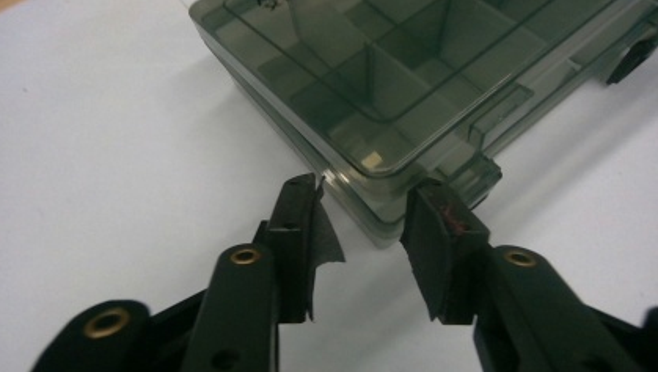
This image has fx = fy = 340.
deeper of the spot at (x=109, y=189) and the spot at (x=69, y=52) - The spot at (x=69, y=52)
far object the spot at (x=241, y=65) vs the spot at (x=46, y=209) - The spot at (x=46, y=209)
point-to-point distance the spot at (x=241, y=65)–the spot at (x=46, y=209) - 13.0 cm
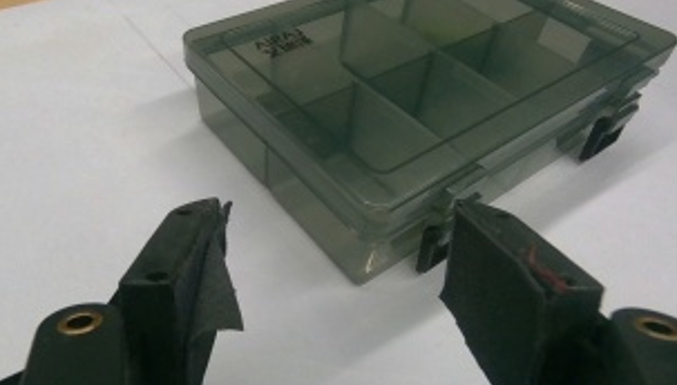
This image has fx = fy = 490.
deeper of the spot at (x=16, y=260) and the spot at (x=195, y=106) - The spot at (x=195, y=106)
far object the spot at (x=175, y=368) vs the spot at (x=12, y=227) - The spot at (x=12, y=227)
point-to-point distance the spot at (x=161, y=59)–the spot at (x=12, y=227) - 13.5 cm
